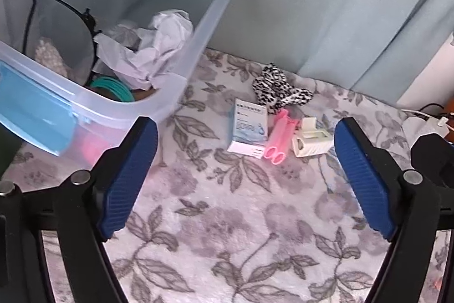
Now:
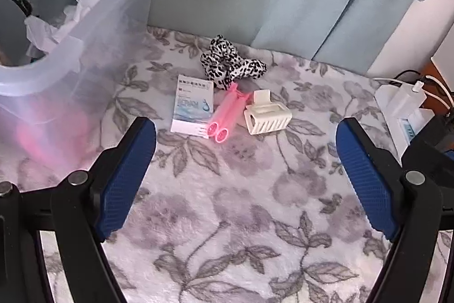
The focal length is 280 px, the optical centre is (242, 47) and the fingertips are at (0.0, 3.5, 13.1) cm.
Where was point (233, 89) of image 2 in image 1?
[284, 116]
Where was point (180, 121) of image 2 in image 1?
[239, 143]
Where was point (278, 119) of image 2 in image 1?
[322, 144]
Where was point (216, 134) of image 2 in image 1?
[273, 157]
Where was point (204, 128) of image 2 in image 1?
[260, 150]
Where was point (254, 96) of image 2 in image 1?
[302, 123]
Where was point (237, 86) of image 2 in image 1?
[287, 112]
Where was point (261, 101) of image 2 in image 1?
[307, 127]
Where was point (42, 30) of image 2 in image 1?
[115, 51]
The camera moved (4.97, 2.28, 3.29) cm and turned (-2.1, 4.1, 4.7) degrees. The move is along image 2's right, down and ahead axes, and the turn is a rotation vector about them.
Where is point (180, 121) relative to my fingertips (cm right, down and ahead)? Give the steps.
Same point in image 1: (239, 143)
Lens distortion: too large to triangulate
Estimated depth ≈ 29.4 cm
Right of the camera ≈ -6.9 cm
Down from the camera ≈ 8.1 cm
Offset = (right, down, depth) - fingertips = (-6.9, 8.1, 29.4) - (0.0, 3.5, 13.1) = (-6.9, 4.6, 16.3) cm
Between the fingers? no
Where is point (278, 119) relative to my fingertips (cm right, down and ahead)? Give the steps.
Same point in image 1: (322, 144)
Lens distortion: too large to triangulate
Estimated depth ≈ 33.3 cm
Right of the camera ≈ 4.3 cm
Down from the camera ≈ 8.8 cm
Offset = (right, down, depth) - fingertips = (4.3, 8.8, 33.3) - (0.0, 3.5, 13.1) = (4.3, 5.3, 20.2) cm
Between the fingers? no
